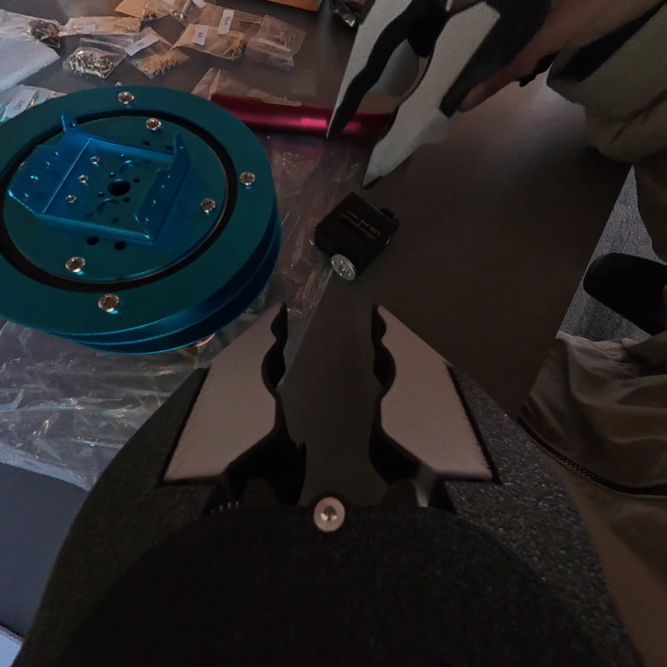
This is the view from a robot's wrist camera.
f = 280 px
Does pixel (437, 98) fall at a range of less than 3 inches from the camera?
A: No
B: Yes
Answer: A: No
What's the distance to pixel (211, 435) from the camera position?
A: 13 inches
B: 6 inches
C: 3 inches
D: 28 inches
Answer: C: 3 inches
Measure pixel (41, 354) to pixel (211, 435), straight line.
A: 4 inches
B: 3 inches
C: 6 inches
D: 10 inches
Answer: C: 6 inches
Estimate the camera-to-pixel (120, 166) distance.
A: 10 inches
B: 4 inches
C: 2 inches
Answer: B: 4 inches
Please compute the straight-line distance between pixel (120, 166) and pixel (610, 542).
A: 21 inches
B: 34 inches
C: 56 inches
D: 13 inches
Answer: D: 13 inches
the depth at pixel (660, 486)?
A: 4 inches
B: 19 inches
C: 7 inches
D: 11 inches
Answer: C: 7 inches
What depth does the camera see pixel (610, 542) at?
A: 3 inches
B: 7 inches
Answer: B: 7 inches
